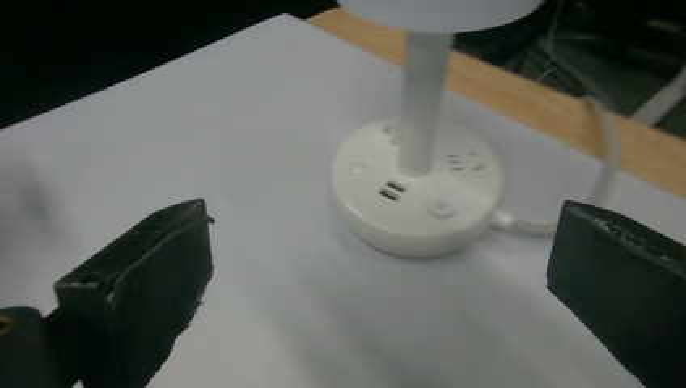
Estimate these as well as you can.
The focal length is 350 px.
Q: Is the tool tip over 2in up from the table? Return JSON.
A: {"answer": true}
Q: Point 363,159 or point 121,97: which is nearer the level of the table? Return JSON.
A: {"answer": "point 121,97"}
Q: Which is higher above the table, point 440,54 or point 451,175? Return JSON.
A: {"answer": "point 440,54"}
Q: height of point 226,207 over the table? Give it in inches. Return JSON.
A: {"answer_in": 0.0}
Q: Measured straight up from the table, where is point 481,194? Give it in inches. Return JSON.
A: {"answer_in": 1.2}
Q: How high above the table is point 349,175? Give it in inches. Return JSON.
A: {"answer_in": 1.2}
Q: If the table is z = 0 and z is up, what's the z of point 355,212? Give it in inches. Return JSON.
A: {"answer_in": 1.1}
